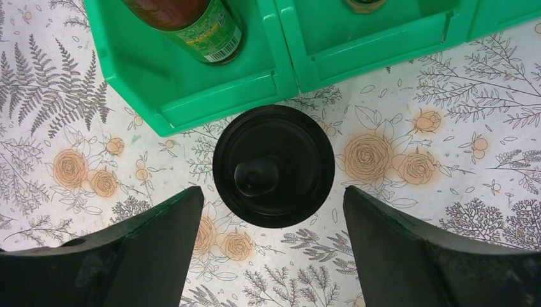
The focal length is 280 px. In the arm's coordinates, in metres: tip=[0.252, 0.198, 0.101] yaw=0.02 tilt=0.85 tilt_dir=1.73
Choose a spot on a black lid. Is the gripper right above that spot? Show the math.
Black lid: at (273, 162)
Spot straight below the gripper: (271, 190)
Error right in the picture ≈ 0.008 m
Error up in the picture ≈ 0.018 m
Picture right, in the arm's axes = (cos(yaw), sin(yaw)) = (cos(0.02), sin(0.02)) = (1.000, 0.020)
Picture up, in the arm's axes = (-sin(yaw), cos(yaw)) = (-0.020, 1.000)
Move = error right × picture right + error up × picture up = 0.008 × (1.000, 0.020) + 0.018 × (-0.020, 1.000) = (0.008, 0.018) m
Target = tip + move = (0.252, 0.198) + (0.008, 0.018) = (0.260, 0.216) m
Distance to move = √(0.008² + 0.018²) = 0.01970 m
Lined up (within 0.02 m)? 0.01970 < 0.02, so yes
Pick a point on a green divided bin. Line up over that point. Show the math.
Green divided bin: at (241, 89)
Spot straight below the gripper: (271, 190)
Error right in the picture ≈ -0.032 m
Error up in the picture ≈ 0.067 m
Picture right, in the arm's axes = (cos(yaw), sin(yaw)) = (cos(0.02), sin(0.02)) = (1.000, 0.020)
Picture up, in the arm's axes = (-sin(yaw), cos(yaw)) = (-0.020, 1.000)
Move = error right × picture right + error up × picture up = -0.032 × (1.000, 0.020) + 0.067 × (-0.020, 1.000) = (-0.033, 0.066) m
Target = tip + move = (0.252, 0.198) + (-0.033, 0.066) = (0.219, 0.264) m
Distance to move = √((-0.033)² + 0.066²) = 0.074 m
Lined up already (within 0.02 m)? 0.074 ≥ 0.02, so no
